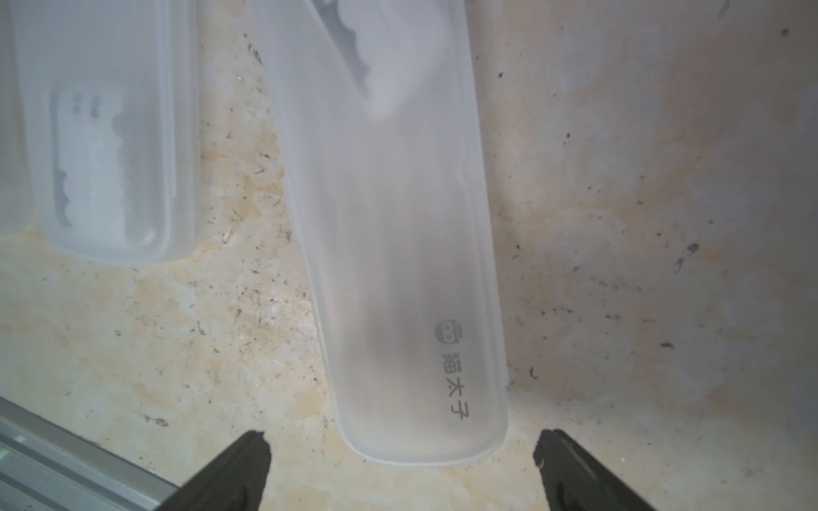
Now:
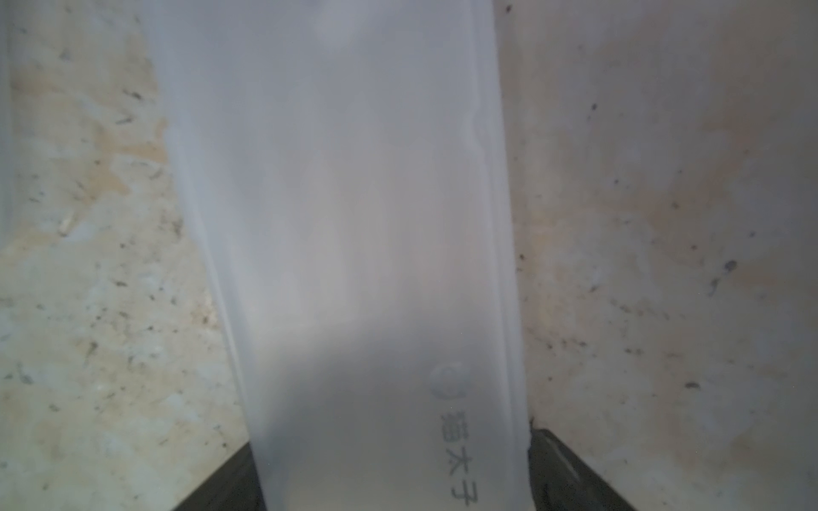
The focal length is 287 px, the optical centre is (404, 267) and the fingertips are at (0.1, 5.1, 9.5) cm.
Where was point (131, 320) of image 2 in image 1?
[260, 294]
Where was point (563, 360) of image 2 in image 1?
[554, 323]
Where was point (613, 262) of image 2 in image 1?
[591, 248]
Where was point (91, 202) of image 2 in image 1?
[240, 222]
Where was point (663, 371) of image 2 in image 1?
[640, 333]
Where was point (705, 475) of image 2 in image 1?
[685, 422]
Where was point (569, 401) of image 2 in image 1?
[561, 355]
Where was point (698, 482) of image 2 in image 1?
[680, 427]
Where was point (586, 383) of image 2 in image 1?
[574, 342]
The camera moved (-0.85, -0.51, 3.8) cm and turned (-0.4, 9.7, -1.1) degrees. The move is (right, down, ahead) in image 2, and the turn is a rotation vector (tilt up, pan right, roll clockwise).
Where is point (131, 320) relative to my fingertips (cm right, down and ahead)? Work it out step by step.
Match in image 1: (260, 294)
Lens distortion: small
Without the rotation = (260, 294) rotated by (0.4, -9.7, 1.1) degrees = (192, 291)
Disparity in x = 192 - 131 = 61 px
Pixels from centre = 192 - 404 = -212 px
Depth = (focal length · move right - pixels from centre · move ahead) / disparity = (287 · (-0.85) - (-212) · 3.8) / 61 = (-243.95 - (-805.6)) / 61 = 561.65 / 61 = 9.2 cm
Right of the camera = (x - centre x) · depth / focal length = (131 - 404) · 9.2 / 287 = -8.8 cm
Down from the camera = (y - centre y) · depth / focal length = (320 - 267) · 9.2 / 287 = 1.7 cm
From the fingertips = (right, down, depth) - fingertips = (-8.8, 1.7, 9.2) - (0.1, 5.1, 9.5) = (-8.9, -3.4, -0.3) cm
Is that point where the fingertips would close? no
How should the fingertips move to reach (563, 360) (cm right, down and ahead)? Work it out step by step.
Match in image 1: (554, 323)
Lens distortion: small
Without the rotation = (554, 323) rotated by (0.4, -9.7, 1.1) degrees = (496, 319)
Disparity in x = 496 - 563 = -67 px
Pixels from centre = 496 - 404 = 92 px
Depth = (focal length · move right - pixels from centre · move ahead) / disparity = (287 · (-0.85) - 92 · 3.8) / (-67) = (-243.95 - 349.6) / (-67) = -593.55 / (-67) = 8.9 cm
Right of the camera ≈ 4.9 cm
Down from the camera ≈ 2.7 cm
From the fingertips = (right, down, depth) - fingertips = (4.9, 2.7, 8.9) - (0.1, 5.1, 9.5) = (4.8, -2.4, -0.6) cm
Is that point where the fingertips would close? no
